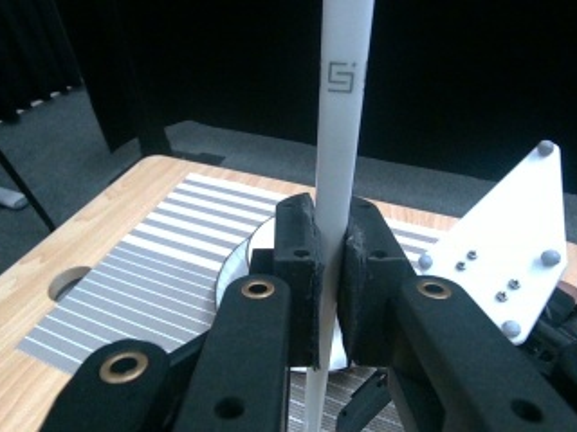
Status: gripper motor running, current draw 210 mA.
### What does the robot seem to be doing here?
Gripping a long white utensil upright

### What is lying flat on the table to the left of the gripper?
A grey and white striped placemat

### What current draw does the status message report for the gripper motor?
The gripper motor is drawing 210 mA.

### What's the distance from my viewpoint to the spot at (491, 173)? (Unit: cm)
Approx. 135.7 centimeters.

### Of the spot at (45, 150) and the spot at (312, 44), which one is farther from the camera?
The spot at (45, 150).

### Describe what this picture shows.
A black gripper holds a long white stick-like object upright over a light wooden table with a grey and white striped mat and a round, pale dish, with dark curtains behind.

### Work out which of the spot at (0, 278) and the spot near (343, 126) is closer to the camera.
The spot near (343, 126).

